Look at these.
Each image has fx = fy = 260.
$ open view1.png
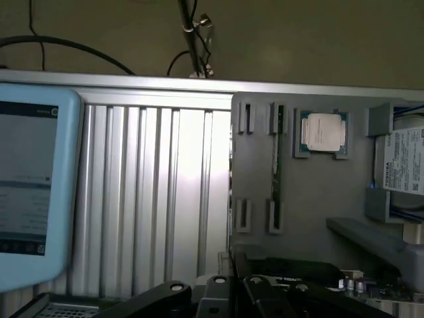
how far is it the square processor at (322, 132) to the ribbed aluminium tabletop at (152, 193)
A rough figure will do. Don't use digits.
eight inches
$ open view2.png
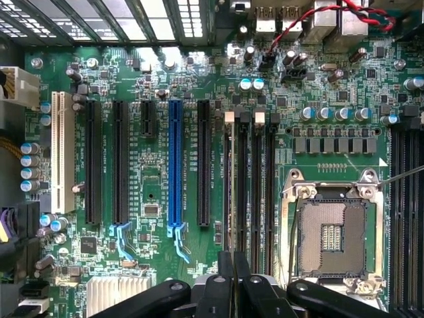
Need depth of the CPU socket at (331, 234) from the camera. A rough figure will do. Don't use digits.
eight inches
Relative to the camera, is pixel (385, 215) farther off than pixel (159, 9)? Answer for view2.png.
yes
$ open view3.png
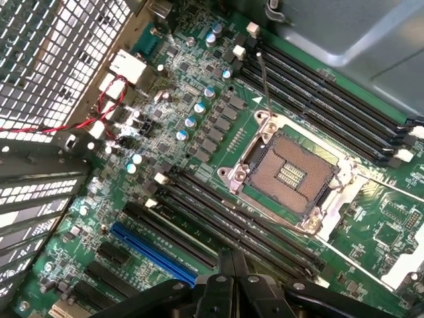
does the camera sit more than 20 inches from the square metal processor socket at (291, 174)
no
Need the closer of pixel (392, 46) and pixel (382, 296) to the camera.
pixel (392, 46)
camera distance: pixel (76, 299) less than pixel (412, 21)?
no
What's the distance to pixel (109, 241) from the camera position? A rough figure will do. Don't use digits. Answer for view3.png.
nine inches
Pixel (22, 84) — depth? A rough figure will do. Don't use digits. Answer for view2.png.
seven inches
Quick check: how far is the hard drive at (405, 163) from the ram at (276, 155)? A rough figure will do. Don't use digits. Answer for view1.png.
five inches
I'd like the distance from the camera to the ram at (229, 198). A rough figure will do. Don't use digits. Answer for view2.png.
eight inches
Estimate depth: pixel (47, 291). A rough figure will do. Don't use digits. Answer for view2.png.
eight inches
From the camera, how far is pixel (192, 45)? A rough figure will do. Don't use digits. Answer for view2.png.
eight inches
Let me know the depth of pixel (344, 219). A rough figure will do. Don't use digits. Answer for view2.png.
eight inches
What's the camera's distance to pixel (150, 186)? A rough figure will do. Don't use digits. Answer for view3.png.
eight inches
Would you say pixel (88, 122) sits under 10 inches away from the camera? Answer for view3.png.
yes
